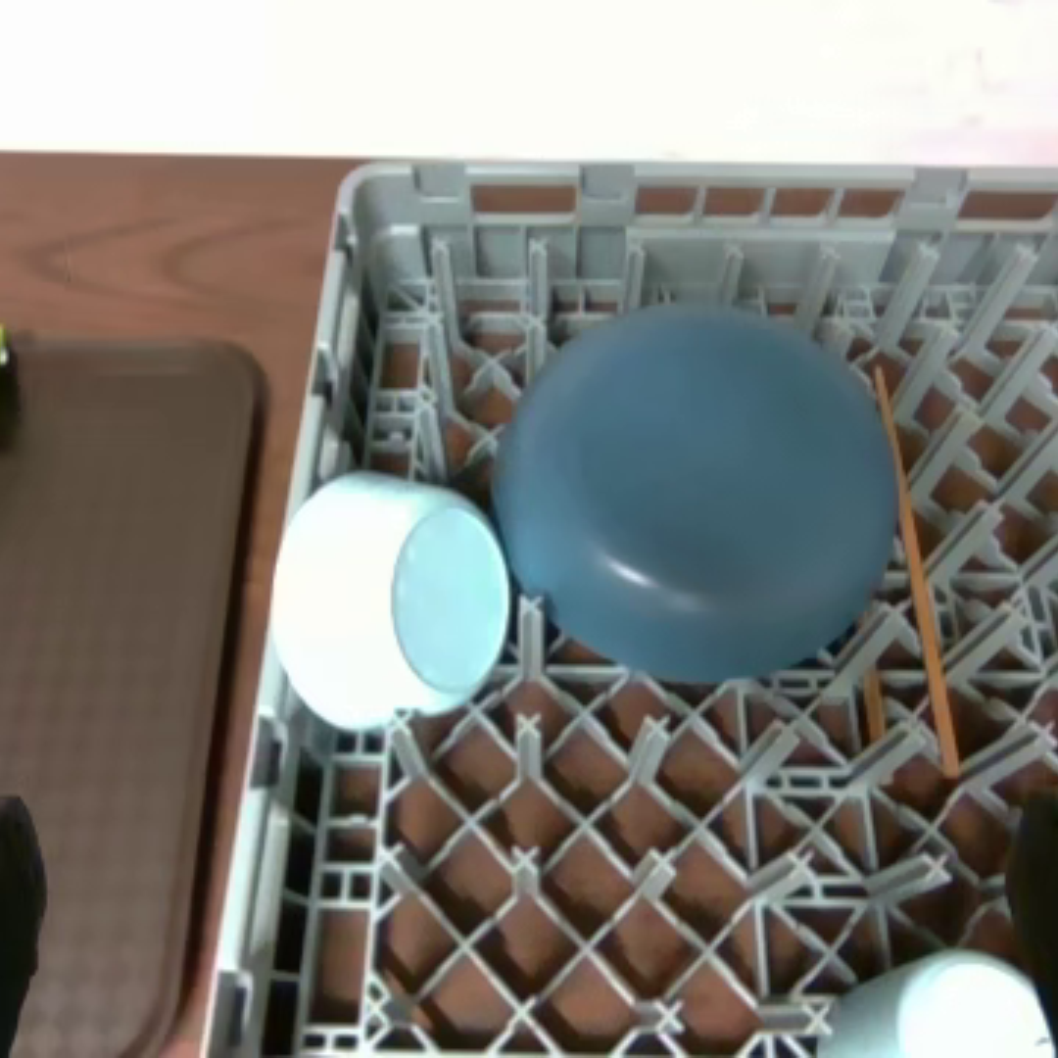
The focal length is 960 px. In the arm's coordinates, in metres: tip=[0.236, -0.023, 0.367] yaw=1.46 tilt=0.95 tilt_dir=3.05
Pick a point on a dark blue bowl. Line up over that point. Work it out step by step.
Dark blue bowl: pixel (695, 465)
Spot straight below the gripper: (547, 1029)
Offset right in the picture ≈ 0.069 m
Offset up in the picture ≈ 0.224 m
Picture right, in the arm's axes = (cos(yaw), sin(yaw)) = (cos(1.46), sin(1.46)) = (0.111, 0.994)
Picture up, in the arm's axes = (-sin(yaw), cos(yaw)) = (-0.994, 0.111)
Move = offset right × picture right + offset up × picture up = 0.069 × (0.111, 0.994) + 0.224 × (-0.994, 0.111) = (-0.215, 0.093) m
New position = tip + move = (0.236, -0.023) + (-0.215, 0.093) = (0.021, 0.070) m
Distance to move = √((-0.215)² + 0.093²) = 0.234 m
Already lined up (within 0.02 m)? 0.234 ≥ 0.02, so no
